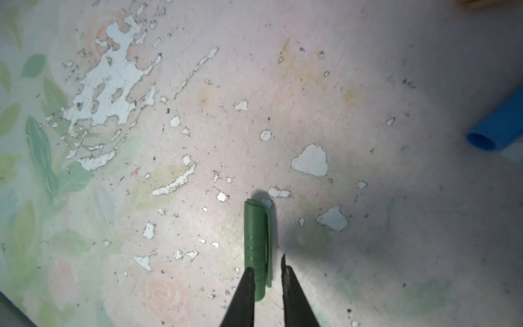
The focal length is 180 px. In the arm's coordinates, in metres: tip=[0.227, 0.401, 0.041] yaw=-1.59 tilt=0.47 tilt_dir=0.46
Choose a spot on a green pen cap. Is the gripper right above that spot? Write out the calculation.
Green pen cap: at (256, 243)
Where the gripper would land: (272, 252)
Gap right in the picture ≈ -0.010 m
Gap up in the picture ≈ 0.006 m
Picture right, in the arm's axes = (cos(yaw), sin(yaw)) = (cos(-1.59), sin(-1.59)) = (-0.019, -1.000)
Picture up, in the arm's axes = (-sin(yaw), cos(yaw)) = (1.000, -0.019)
Move = gap right * picture right + gap up * picture up = -0.010 * (-0.019, -1.000) + 0.006 * (1.000, -0.019) = (0.006, 0.010) m
Target = tip + move = (0.227, 0.401) + (0.006, 0.010) = (0.233, 0.411) m
Length of the move = sqrt(0.006^2 + 0.010^2) = 0.012 m
Lined up (within 0.02 m)? 0.012 < 0.02, so yes
